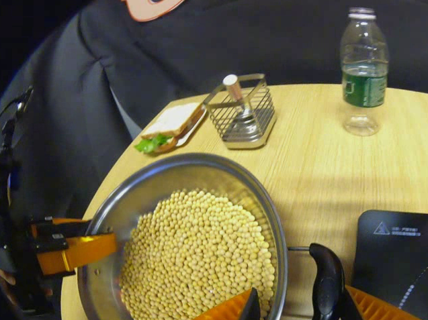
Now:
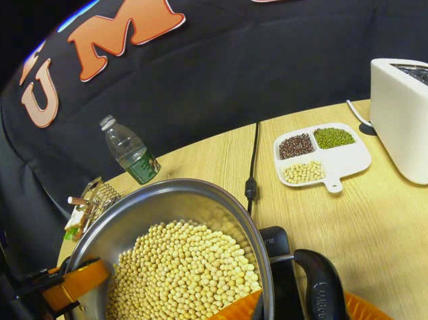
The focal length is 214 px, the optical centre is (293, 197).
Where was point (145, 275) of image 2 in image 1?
[163, 239]
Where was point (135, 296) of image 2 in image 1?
[151, 259]
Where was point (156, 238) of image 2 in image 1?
[178, 204]
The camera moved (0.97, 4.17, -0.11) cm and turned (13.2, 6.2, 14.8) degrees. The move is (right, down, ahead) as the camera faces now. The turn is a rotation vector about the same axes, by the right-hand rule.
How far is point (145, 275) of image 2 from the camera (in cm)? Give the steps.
Same point in image 1: (163, 239)
Lens distortion: too large to triangulate
Estimated depth ~ 17.2 cm
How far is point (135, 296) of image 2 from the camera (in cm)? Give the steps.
Same point in image 1: (151, 259)
Lens distortion: too large to triangulate
Estimated depth ~ 15.7 cm
